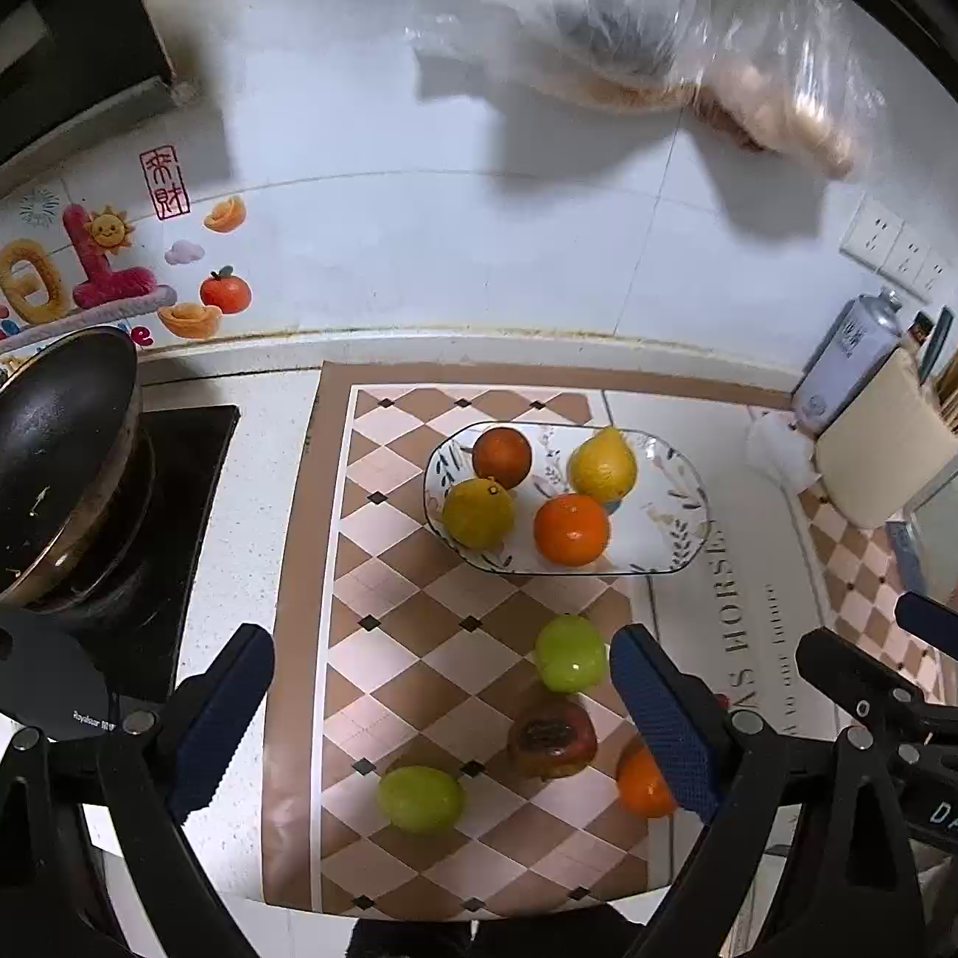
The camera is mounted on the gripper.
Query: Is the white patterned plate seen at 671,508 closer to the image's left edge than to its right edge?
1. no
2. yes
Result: 1
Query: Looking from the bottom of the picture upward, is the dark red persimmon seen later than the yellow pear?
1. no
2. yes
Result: 1
